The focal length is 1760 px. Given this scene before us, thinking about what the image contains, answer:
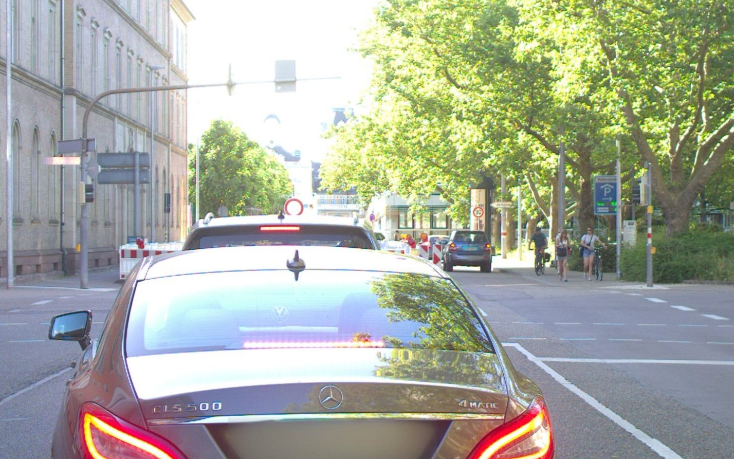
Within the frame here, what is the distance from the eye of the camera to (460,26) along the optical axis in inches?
2787

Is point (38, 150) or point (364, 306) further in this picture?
point (38, 150)

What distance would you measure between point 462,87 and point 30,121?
1097 inches

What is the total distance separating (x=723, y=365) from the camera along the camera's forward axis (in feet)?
67.7

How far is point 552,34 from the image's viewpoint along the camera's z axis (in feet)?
183

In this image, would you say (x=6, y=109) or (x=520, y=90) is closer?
(x=6, y=109)

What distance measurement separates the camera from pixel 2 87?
146 feet

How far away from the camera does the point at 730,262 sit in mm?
49918

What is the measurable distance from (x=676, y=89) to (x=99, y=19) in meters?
19.6

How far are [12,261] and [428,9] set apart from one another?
29.5 m

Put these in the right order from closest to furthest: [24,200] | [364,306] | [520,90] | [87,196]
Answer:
1. [364,306]
2. [24,200]
3. [87,196]
4. [520,90]

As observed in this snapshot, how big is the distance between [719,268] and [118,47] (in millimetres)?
24577

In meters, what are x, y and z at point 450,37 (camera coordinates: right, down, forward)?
(3.43, -7.81, 72.23)

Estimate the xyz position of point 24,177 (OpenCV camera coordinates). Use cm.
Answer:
(-868, -131, 4469)

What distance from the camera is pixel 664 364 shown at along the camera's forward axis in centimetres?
2059

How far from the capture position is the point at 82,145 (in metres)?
48.6

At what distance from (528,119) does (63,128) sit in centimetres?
2197

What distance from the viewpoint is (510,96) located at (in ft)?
218

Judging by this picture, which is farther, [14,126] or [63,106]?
[63,106]

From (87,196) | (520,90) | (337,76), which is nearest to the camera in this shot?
(337,76)

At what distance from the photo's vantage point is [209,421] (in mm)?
5664

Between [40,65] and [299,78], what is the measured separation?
7721mm

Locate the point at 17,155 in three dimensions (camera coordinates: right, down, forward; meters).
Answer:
(-9.31, -1.97, 46.98)
